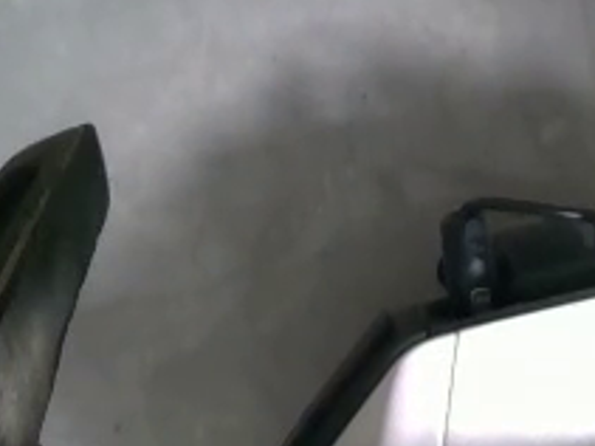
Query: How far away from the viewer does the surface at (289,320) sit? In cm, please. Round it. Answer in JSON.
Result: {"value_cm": 69}
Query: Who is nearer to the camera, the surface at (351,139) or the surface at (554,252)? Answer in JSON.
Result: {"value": "surface at (554,252)"}
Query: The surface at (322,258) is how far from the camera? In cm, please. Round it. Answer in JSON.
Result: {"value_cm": 68}
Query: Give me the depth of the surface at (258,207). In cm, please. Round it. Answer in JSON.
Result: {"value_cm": 68}
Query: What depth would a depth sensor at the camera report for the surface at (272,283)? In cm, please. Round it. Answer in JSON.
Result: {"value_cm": 69}
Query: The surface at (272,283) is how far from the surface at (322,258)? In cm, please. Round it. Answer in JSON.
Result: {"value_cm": 4}
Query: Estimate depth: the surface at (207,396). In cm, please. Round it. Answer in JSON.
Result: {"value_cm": 70}
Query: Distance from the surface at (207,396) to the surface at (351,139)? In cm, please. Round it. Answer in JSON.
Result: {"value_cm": 22}
